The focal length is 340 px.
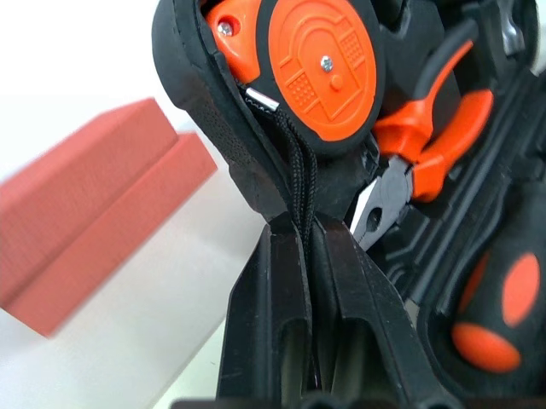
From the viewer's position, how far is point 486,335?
117 millimetres

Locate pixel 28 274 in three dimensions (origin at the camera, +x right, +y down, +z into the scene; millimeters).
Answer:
(-178, 49, 243)

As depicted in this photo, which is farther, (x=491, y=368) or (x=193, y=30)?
(x=491, y=368)

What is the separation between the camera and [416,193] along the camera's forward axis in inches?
5.72

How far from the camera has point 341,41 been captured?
3.90 inches

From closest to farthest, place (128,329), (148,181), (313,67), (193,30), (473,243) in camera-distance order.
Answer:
(193,30)
(313,67)
(473,243)
(128,329)
(148,181)

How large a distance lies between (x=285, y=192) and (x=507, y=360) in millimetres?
97

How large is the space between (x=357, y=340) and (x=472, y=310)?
8.8 cm

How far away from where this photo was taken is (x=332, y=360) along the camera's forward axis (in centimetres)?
6.4

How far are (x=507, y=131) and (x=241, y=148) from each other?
0.506 feet

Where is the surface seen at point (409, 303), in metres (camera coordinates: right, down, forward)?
(0.053, 0.038, 0.132)

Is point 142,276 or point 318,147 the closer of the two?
point 318,147

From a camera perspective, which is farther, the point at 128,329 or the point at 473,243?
the point at 128,329

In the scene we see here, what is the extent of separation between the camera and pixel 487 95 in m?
0.17

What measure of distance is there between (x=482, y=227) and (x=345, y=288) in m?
0.11

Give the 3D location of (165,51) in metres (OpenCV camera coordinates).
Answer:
(-0.025, -0.036, 0.077)

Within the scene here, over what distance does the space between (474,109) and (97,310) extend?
28.9 centimetres

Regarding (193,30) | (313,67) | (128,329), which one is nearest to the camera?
(193,30)

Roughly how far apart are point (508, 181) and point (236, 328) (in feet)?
0.51

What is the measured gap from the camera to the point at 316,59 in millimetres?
94

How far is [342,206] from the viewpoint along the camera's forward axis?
0.389 ft

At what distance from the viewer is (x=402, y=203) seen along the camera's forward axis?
140 mm

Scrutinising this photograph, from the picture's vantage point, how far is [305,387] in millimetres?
62
